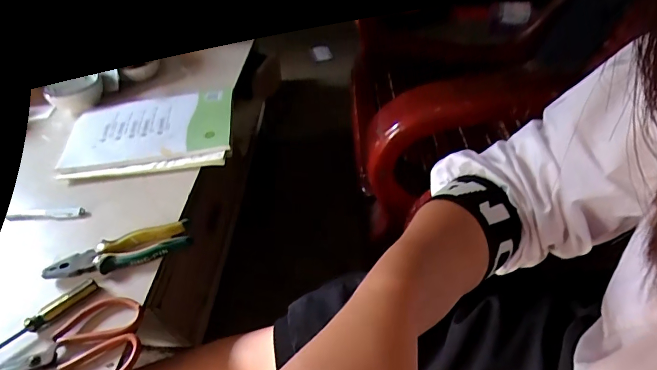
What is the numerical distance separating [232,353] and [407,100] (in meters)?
0.445

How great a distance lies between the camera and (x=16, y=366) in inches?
17.13

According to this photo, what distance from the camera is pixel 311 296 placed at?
1.587 ft

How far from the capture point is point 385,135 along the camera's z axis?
561 mm

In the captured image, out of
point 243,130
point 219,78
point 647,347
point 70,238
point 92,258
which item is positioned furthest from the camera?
point 243,130

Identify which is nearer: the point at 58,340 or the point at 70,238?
the point at 58,340

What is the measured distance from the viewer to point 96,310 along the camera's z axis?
0.475m

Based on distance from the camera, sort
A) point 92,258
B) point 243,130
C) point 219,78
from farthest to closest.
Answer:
1. point 243,130
2. point 219,78
3. point 92,258

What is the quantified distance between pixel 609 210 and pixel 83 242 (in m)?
0.669

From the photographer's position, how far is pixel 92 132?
0.723 metres

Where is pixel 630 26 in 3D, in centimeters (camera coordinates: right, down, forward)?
(54.5, -28.6, 69.3)

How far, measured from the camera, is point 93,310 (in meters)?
0.474

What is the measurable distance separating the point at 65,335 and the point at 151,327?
11.99 inches

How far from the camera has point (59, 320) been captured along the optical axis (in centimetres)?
47.6

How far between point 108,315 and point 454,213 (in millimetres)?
434

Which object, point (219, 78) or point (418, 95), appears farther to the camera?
point (219, 78)

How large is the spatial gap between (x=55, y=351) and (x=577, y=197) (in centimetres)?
55.2

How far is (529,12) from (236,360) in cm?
162.3

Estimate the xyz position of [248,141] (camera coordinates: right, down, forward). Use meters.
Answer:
(-0.262, -0.144, 1.266)

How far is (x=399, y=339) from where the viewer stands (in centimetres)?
17.1

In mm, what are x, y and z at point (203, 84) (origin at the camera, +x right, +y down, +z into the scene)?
(-347, -278, 1063)

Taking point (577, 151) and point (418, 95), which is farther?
point (418, 95)

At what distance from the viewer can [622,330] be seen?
24.7 cm
